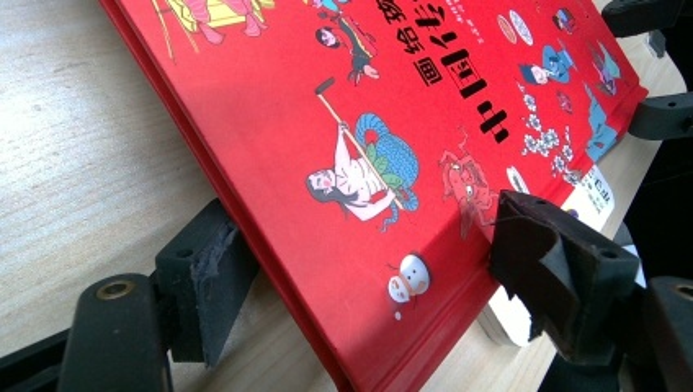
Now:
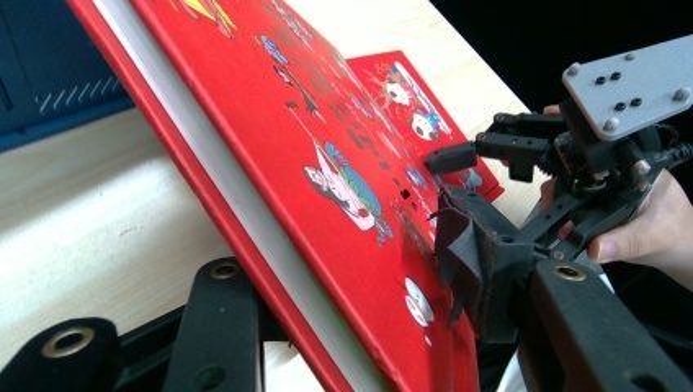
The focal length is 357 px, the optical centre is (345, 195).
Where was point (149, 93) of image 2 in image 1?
moved
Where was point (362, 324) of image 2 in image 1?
moved
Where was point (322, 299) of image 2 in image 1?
moved
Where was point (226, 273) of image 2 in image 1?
on the gripper
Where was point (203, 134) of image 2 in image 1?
moved
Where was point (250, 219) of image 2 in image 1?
moved
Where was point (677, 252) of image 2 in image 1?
out of view
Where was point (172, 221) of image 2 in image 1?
hidden
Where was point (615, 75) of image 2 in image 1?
out of view
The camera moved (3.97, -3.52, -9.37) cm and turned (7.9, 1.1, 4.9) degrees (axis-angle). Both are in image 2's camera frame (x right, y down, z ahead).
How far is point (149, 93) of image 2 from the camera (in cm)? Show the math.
Same point in image 1: it moved, so can't triangulate
Estimated depth ≈ 6.6 cm
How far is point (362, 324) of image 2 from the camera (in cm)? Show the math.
Same point in image 1: it moved, so can't triangulate
Estimated depth ≈ 6.3 cm
